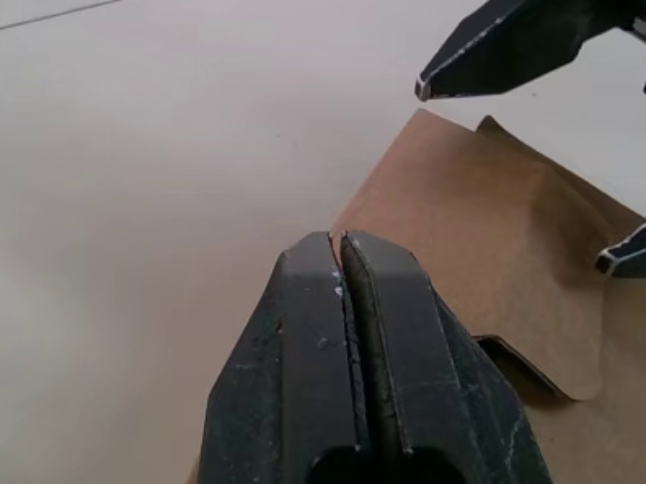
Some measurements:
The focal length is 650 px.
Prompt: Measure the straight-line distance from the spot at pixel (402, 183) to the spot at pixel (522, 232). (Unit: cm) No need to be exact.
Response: around 3 cm

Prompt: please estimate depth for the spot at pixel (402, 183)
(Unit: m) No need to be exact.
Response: around 0.14 m

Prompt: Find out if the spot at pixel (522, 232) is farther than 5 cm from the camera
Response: yes

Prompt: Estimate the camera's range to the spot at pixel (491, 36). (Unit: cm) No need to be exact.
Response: around 16 cm

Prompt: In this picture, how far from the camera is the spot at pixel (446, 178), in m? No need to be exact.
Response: around 0.15 m

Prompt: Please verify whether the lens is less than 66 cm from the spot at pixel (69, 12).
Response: yes

